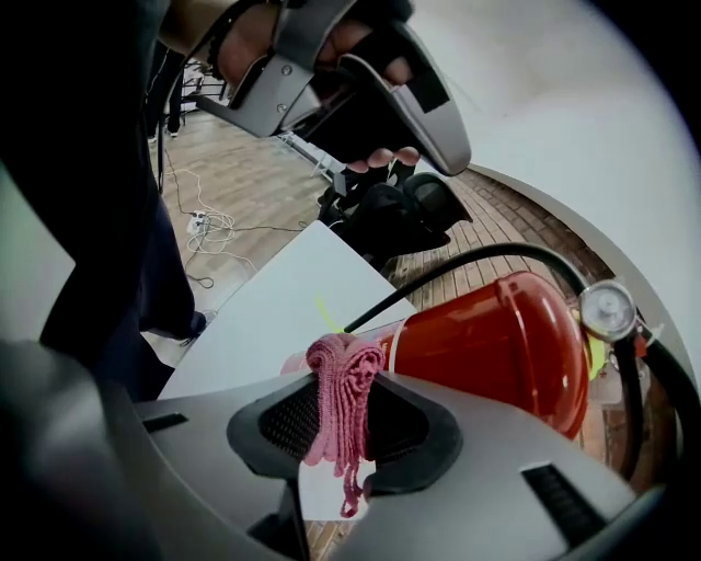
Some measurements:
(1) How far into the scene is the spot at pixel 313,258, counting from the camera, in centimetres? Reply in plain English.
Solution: The estimated depth of the spot at pixel 313,258 from the camera is 49.8 cm.
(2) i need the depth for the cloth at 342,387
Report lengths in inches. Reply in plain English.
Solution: The cloth at 342,387 has a depth from the camera of 3.3 in.
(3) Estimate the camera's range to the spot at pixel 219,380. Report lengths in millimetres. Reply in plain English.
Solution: The distance from the camera to the spot at pixel 219,380 is 245 mm.
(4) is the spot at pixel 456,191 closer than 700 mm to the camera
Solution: no
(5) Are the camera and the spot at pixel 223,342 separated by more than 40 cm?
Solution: no
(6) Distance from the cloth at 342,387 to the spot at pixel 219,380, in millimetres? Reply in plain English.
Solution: The real-world distance between the spot at pixel 219,380 and the cloth at 342,387 is approximately 308 mm.
